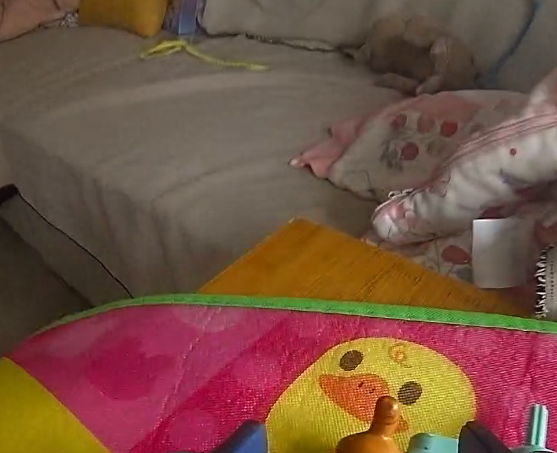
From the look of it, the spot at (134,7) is 129.5 centimetres from the camera.
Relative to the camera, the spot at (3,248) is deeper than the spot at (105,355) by 100.6 centimetres.
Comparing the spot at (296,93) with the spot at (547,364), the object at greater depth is the spot at (296,93).
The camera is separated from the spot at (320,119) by 69.7 centimetres.
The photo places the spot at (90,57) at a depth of 113.9 centimetres.
